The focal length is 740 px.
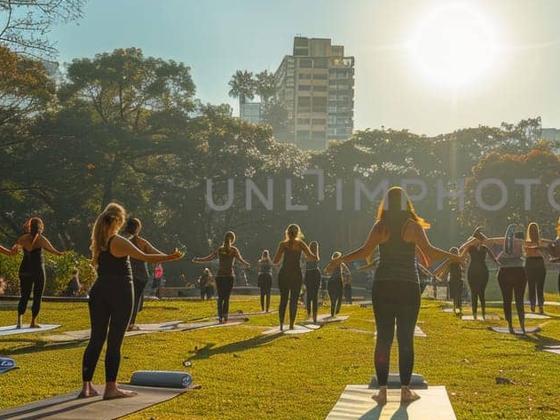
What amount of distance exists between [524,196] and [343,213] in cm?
1620

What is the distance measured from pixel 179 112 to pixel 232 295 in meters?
17.8

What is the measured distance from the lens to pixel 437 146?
249 ft

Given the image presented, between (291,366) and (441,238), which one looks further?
(441,238)

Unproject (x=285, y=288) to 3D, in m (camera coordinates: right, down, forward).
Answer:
(0.17, 1.67, 16.22)

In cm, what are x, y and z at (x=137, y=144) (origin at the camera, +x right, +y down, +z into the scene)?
(-863, -413, 4840)

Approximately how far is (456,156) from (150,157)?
34.9 meters

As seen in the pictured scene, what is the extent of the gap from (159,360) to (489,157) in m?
56.5

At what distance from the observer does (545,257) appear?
529 inches

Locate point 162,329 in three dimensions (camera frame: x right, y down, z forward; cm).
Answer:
(-245, 260, 1692)

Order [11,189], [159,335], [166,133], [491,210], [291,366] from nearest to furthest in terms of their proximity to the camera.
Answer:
[291,366] → [159,335] → [11,189] → [166,133] → [491,210]

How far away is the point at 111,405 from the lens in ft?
23.9

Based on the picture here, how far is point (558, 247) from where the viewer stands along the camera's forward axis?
11.9 meters

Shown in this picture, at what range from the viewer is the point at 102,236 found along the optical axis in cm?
786

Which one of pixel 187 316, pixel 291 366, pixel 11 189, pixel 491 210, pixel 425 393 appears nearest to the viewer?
pixel 425 393

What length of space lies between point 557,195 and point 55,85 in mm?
39627

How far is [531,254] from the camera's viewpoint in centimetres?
1283

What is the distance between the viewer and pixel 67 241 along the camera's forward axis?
158ft

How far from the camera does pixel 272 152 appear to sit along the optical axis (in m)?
61.7

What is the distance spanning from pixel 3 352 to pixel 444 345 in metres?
7.09

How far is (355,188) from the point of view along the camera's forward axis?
225 ft

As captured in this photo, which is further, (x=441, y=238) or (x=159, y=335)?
(x=441, y=238)

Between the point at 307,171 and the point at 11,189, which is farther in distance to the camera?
the point at 307,171
